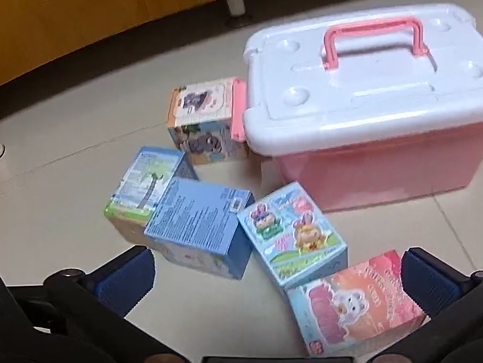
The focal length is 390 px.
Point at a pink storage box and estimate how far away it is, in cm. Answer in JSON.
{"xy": [383, 127], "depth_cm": 33.6}
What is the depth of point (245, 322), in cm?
39.9
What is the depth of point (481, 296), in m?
0.079
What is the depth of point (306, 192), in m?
0.434
